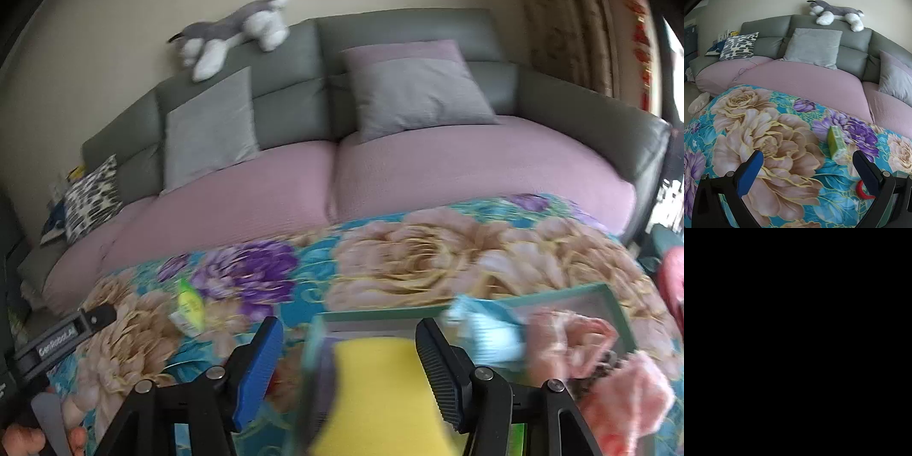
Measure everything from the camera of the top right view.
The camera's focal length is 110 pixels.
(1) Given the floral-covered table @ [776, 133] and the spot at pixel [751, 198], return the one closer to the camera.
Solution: the spot at pixel [751, 198]
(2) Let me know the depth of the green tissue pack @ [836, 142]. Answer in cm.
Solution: 19.6 centimeters
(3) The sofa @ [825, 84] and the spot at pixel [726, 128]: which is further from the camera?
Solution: the sofa @ [825, 84]
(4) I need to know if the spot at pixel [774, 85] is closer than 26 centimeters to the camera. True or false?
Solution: false
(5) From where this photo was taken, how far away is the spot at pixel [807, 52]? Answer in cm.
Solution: 66.8 centimeters
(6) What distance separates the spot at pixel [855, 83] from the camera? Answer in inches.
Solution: 22.4 inches
